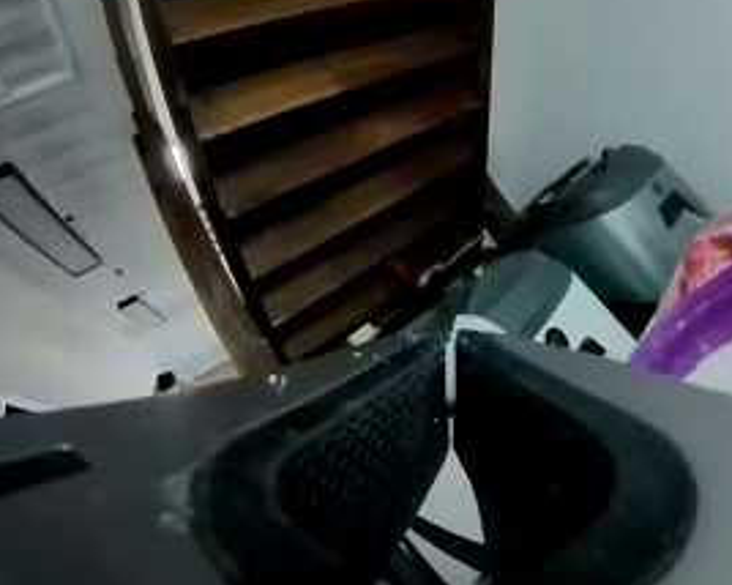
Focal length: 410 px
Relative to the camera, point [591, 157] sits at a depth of 1.4 m.
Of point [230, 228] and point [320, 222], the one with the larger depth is point [320, 222].
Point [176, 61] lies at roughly 0.9 m from the camera.
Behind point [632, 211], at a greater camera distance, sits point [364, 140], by 0.5 m.
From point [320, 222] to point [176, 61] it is 0.8 m.
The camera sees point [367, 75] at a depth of 1.2 m.
